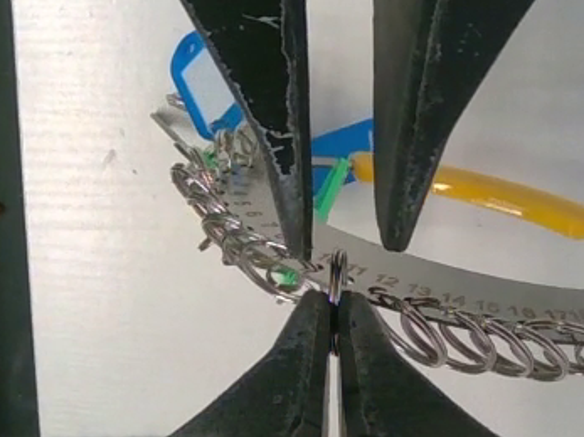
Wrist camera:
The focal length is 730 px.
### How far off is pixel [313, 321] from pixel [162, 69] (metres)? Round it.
0.17 metres

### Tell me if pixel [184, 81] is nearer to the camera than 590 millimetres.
yes

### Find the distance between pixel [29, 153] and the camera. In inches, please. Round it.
11 inches

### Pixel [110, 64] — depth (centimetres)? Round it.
27 centimetres

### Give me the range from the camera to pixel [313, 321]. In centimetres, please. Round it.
12 centimetres

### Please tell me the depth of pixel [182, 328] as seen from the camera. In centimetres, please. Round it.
30 centimetres

